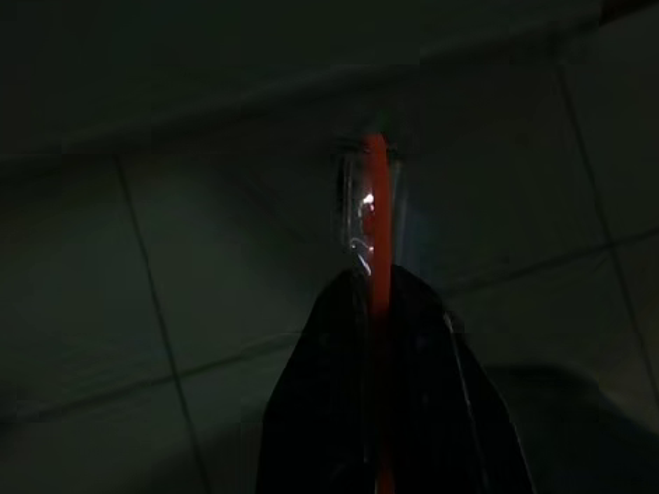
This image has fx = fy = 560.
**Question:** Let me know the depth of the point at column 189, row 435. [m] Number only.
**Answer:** 0.659

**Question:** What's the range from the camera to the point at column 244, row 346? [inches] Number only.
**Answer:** 25.5

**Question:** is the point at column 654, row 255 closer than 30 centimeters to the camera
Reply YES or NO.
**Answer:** NO.

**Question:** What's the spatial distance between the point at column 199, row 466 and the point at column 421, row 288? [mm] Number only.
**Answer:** 641

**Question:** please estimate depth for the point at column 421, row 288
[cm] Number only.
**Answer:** 9.6

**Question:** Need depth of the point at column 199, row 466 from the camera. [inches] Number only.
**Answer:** 26.1

